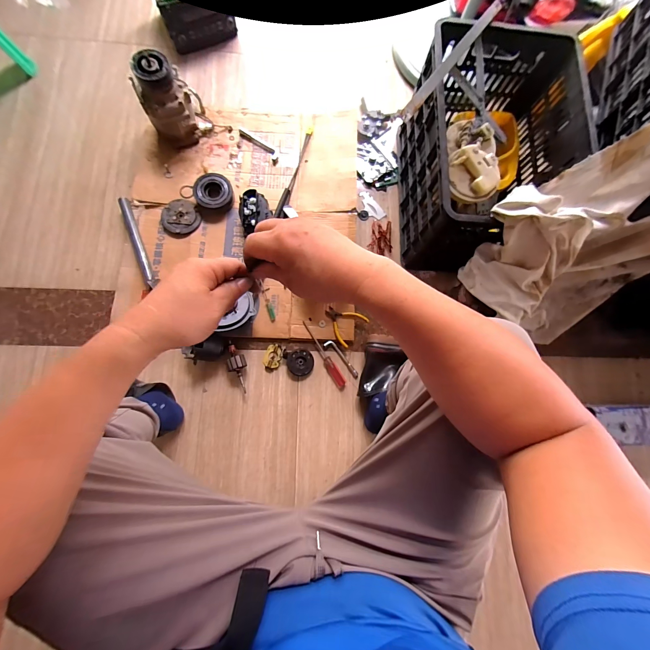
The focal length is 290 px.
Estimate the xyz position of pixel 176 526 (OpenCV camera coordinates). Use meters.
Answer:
(-0.164, 0.223, 0.320)

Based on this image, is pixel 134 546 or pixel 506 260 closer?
pixel 134 546

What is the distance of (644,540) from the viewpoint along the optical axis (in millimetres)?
176

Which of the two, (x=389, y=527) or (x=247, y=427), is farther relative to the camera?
(x=247, y=427)

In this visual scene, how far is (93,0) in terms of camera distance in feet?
3.42

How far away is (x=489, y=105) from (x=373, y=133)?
33.2cm

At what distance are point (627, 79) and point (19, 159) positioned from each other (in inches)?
63.75

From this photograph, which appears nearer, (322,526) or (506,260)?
(322,526)

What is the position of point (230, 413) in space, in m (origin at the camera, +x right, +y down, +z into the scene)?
(-0.240, 0.224, 0.730)

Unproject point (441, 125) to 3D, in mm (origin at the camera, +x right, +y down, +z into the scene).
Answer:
(239, -409, 592)

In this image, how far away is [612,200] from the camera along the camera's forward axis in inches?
22.85

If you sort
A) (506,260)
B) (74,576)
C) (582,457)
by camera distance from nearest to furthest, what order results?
(582,457)
(74,576)
(506,260)

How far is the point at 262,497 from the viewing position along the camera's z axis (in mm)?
703

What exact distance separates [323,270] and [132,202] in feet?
2.77

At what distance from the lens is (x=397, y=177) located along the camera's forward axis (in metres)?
0.89

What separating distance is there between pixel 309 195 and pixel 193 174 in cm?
35.3

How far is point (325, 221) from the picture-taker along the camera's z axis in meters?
0.82

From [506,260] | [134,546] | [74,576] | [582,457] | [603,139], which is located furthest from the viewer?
[603,139]

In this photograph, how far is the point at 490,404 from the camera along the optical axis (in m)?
0.24

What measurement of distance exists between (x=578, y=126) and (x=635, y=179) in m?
0.20

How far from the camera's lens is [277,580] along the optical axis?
32.3 centimetres

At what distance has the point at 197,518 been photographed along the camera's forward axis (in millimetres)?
339

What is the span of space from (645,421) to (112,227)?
4.861ft
